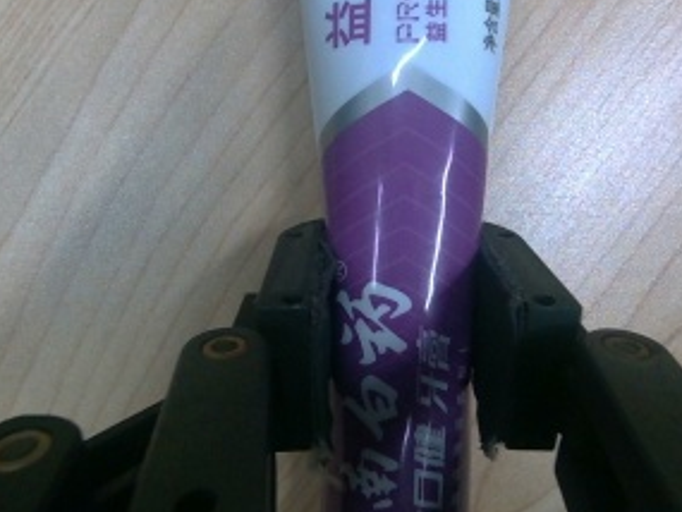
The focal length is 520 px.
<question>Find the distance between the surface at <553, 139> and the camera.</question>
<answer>10.5 centimetres</answer>
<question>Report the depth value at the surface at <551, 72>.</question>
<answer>10.4 centimetres</answer>
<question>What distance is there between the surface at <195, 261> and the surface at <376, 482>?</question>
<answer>5.8 centimetres</answer>
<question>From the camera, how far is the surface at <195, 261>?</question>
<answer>11.0 centimetres</answer>
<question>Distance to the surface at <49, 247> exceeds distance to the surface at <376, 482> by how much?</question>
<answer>3.0 centimetres</answer>
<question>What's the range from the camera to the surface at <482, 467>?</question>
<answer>11.5 centimetres</answer>
